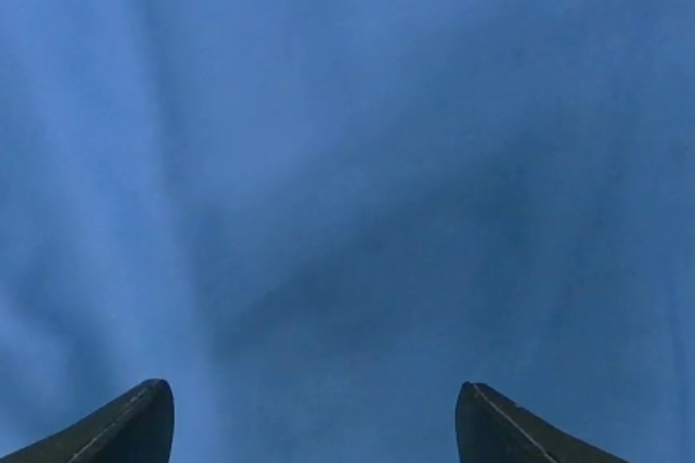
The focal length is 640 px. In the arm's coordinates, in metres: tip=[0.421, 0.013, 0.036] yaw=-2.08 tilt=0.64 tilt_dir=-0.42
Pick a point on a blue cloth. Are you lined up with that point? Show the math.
Blue cloth: pixel (315, 170)
Where the gripper would land if lowered straight down: (310, 349)
Offset right in the image ≈ 0.000 m
Offset up in the image ≈ 0.048 m
Image right, in the arm's axes = (cos(yaw), sin(yaw)) = (cos(-2.08), sin(-2.08)) = (-0.487, -0.873)
Image up, in the arm's axes = (-sin(yaw), cos(yaw)) = (0.873, -0.487)
Move = offset right × image right + offset up × image up = 0.000 × (-0.487, -0.873) + 0.048 × (0.873, -0.487) = (0.042, -0.023) m
New position = tip + move = (0.421, 0.013) + (0.042, -0.023) = (0.463, -0.010) m
Distance to move = √(0.042² + (-0.023)²) = 0.048 m
Lined up (within 0.02 m)? 0.048 ≥ 0.02, so no
